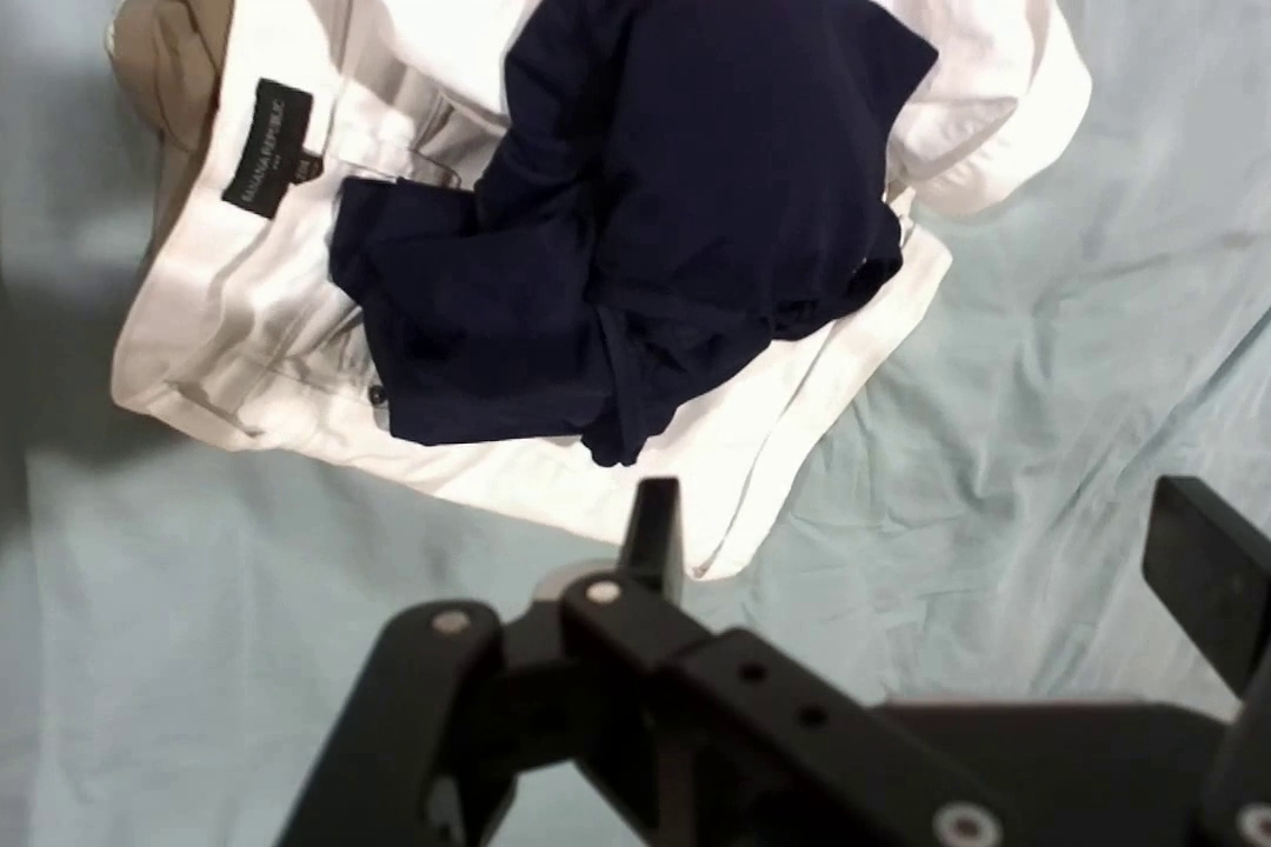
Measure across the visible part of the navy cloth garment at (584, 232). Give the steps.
Real size ≈ 25.9 cm
Opposite edges: (333, 232), (899, 232)
Size in the image = 899 - 333 = 566 px
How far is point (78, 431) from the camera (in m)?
0.425
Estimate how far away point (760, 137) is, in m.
0.320
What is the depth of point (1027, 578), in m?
0.760
